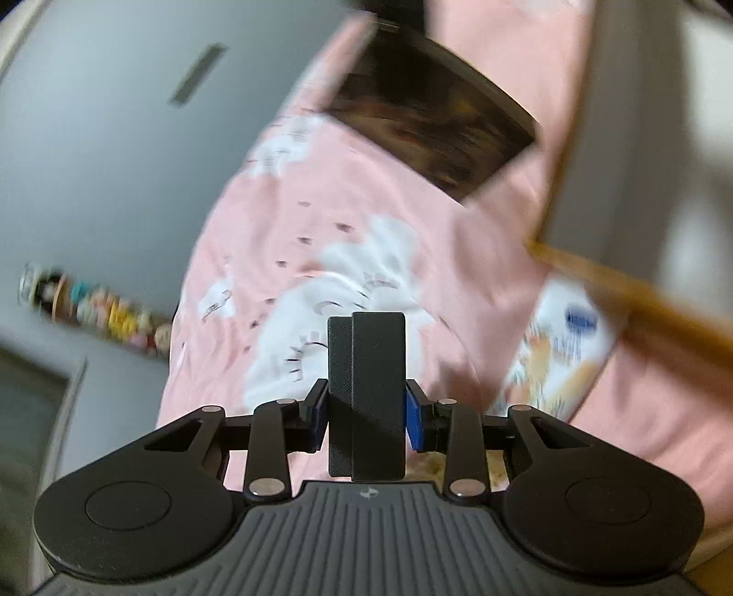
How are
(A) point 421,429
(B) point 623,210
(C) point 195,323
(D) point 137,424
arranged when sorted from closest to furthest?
(A) point 421,429
(B) point 623,210
(C) point 195,323
(D) point 137,424

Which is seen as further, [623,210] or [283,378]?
[283,378]

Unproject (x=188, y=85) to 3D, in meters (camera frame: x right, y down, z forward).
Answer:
(-1.035, -1.277, 1.463)

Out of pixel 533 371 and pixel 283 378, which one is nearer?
pixel 533 371

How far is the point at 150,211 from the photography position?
5.469 feet

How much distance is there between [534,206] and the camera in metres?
0.22

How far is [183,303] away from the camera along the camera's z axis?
2.371 feet

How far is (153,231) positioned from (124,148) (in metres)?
0.55

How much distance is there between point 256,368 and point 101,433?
148.9cm

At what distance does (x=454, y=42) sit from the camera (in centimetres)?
28.9

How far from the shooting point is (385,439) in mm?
132

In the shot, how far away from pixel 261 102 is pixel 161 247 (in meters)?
1.05

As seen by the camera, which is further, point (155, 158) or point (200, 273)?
point (155, 158)

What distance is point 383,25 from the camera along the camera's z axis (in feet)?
0.35

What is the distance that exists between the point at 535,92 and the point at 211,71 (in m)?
2.02

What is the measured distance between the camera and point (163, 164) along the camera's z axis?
62.99 inches

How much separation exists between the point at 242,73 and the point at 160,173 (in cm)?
75.5

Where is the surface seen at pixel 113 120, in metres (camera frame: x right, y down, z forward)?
(-1.470, -1.078, 1.342)

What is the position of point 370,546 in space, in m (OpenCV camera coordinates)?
(0.000, 0.039, 0.047)

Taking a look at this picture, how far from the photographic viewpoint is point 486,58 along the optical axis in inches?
10.37

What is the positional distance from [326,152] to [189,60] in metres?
1.75

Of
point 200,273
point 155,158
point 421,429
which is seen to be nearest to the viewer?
point 421,429

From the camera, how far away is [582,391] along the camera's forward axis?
164mm
